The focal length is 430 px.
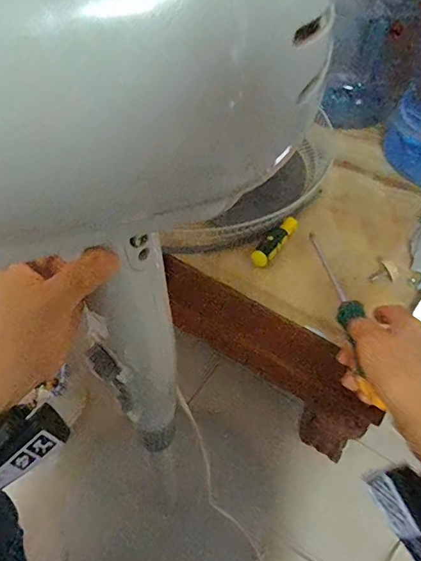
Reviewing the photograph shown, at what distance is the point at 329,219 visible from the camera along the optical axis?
2.195 feet

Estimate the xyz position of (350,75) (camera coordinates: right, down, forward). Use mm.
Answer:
(245, -358, 795)

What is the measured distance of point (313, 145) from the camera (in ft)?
2.45

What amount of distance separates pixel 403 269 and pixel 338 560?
1.880 feet

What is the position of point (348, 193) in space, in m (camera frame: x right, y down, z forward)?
(0.219, -0.137, 0.710)

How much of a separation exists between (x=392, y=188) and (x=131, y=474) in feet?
2.37

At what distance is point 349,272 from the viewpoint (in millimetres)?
605

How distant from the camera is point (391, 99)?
763mm

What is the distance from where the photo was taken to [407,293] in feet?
1.91

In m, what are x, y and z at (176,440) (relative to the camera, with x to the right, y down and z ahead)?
(-0.072, 0.338, 0.902)

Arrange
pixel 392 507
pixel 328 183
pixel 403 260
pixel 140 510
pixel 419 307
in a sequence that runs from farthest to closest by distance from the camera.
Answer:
pixel 140 510 > pixel 328 183 > pixel 403 260 > pixel 419 307 > pixel 392 507

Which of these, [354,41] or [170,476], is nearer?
[354,41]

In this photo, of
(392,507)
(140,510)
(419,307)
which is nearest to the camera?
(392,507)

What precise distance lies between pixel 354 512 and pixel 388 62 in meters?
0.81

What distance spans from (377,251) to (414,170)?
0.21 m

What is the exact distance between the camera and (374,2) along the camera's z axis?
72.2 cm

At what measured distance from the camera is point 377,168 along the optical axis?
756 mm

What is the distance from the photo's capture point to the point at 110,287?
0.837 ft

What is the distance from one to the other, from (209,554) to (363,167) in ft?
2.45

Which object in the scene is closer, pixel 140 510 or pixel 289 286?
pixel 289 286

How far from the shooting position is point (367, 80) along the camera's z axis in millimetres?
781

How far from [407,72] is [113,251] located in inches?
27.37

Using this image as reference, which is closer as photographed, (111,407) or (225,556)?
(225,556)
